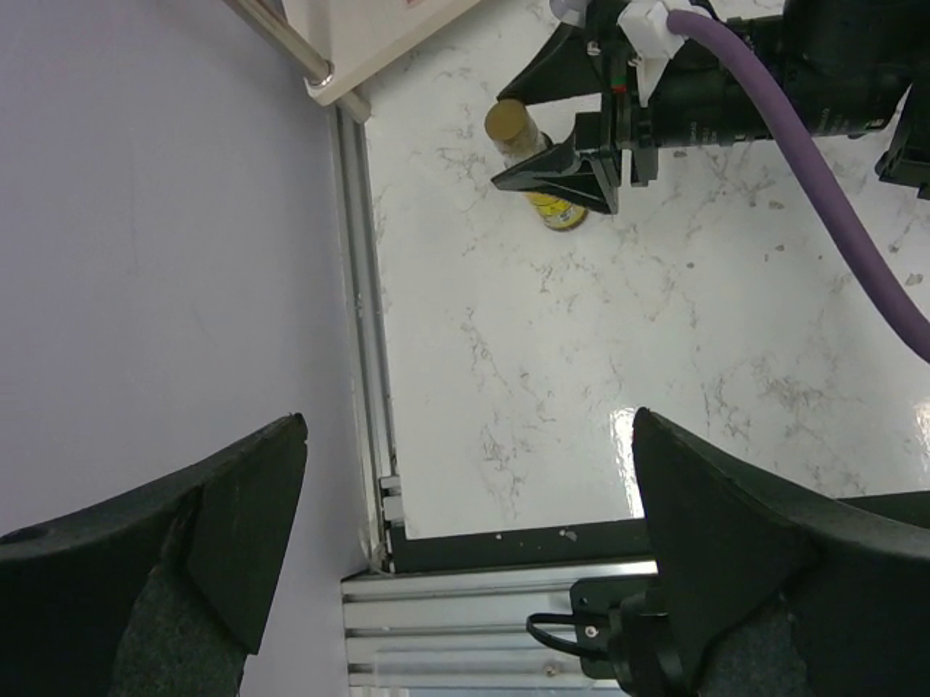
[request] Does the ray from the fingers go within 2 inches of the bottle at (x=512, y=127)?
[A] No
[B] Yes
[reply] [A]
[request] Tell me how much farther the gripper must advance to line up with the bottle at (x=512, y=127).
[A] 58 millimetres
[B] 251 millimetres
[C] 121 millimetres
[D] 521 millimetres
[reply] [B]
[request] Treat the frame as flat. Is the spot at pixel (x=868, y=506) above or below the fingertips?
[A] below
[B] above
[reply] [A]
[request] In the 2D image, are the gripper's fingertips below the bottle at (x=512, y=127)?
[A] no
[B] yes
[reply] [B]
